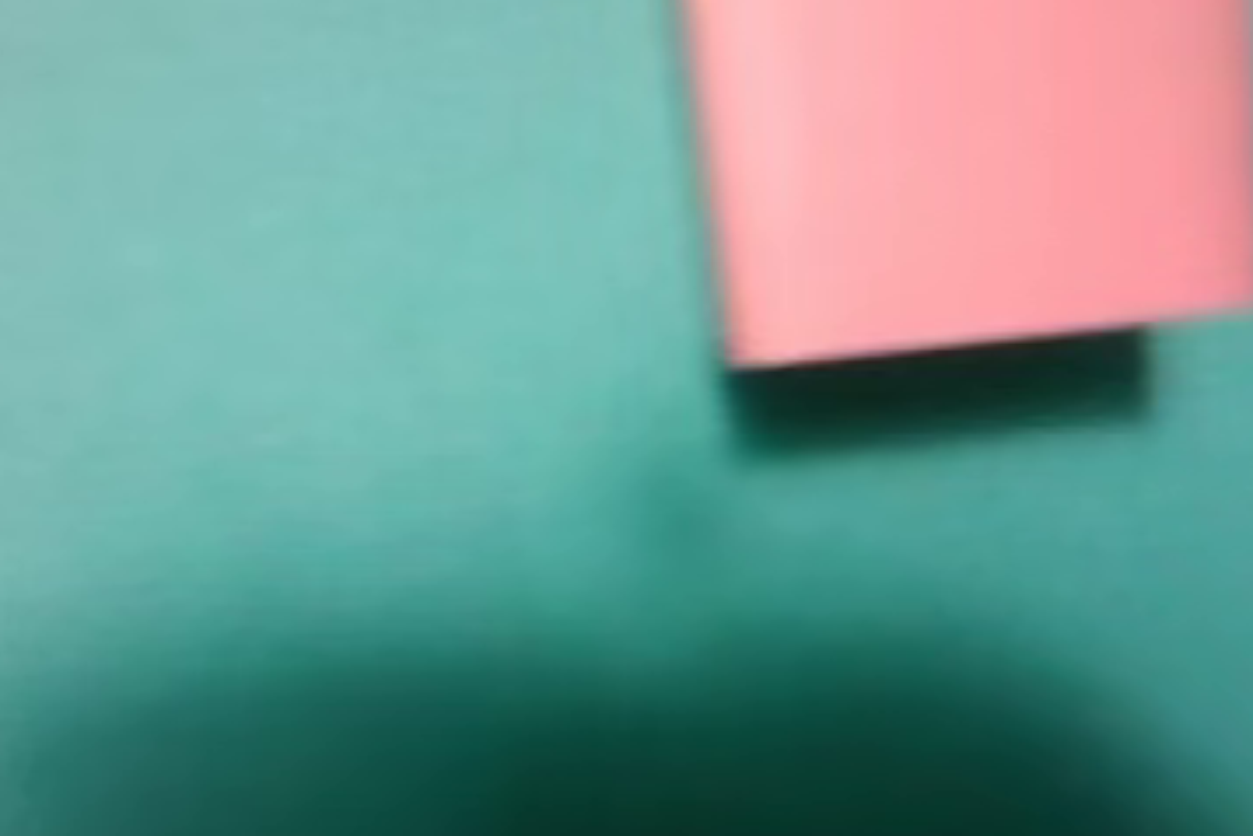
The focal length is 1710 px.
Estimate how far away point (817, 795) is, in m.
0.135
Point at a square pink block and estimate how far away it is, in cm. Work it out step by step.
Location: (971, 33)
Edge pixels: (696, 71), (1251, 34)
Apparent size = √((1251 - 696)² + (71 - 34)²) = 556 px
Real size ≈ 3.2 cm
Depth = focal length · real size / apparent size = 1710 · 3.2 / 556 = 9.8 cm
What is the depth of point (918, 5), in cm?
9.7
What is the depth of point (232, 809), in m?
0.133
